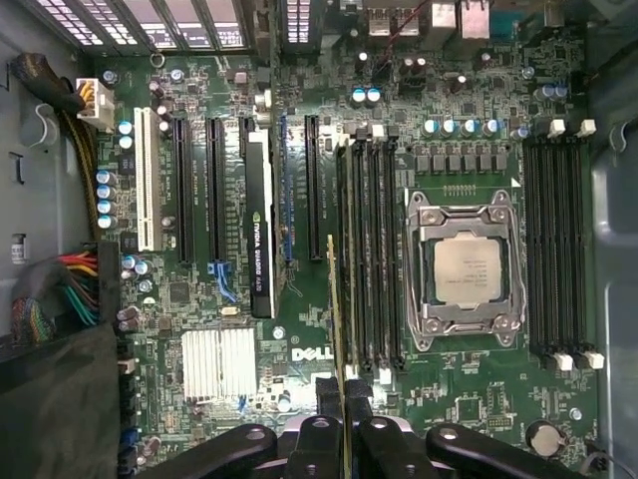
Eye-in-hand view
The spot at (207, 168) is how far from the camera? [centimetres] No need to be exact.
25 centimetres
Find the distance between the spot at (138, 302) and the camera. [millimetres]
248 millimetres
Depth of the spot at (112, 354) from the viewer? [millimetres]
219 millimetres
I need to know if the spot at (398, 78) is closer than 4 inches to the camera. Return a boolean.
False
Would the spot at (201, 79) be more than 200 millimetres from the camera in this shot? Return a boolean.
True
